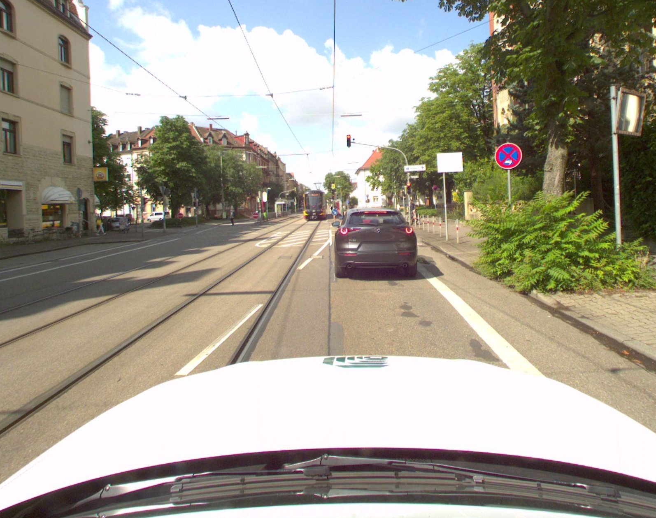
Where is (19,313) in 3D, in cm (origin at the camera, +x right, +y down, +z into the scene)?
(-496, 82, 695)

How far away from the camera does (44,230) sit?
26.5 metres

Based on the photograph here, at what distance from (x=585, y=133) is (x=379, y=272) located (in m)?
7.74

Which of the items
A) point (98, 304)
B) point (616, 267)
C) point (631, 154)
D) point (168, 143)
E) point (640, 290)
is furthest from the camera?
point (168, 143)

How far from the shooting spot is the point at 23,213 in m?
24.5

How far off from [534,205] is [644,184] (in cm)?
390

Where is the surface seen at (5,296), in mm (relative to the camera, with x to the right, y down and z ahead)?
(-6706, 698, 8933)

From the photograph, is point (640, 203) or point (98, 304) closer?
point (98, 304)

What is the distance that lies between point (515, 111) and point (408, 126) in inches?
1684

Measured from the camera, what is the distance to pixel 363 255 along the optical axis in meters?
8.13

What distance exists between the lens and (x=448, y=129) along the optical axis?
3140cm

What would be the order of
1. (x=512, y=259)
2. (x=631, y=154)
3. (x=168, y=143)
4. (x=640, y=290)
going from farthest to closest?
(x=168, y=143) → (x=631, y=154) → (x=512, y=259) → (x=640, y=290)

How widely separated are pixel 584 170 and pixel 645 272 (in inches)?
412

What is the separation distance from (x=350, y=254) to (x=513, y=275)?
126 inches

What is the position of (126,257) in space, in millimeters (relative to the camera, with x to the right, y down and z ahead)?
(-7771, -155, 16143)

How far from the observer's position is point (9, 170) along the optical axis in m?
23.4

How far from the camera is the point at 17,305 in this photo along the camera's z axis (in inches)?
302

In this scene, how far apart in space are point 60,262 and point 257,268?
33.1 ft

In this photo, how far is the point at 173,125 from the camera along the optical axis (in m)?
47.7

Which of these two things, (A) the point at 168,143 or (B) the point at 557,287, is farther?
(A) the point at 168,143

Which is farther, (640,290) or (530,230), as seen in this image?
(530,230)

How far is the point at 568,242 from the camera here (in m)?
7.02

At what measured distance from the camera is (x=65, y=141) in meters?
28.2
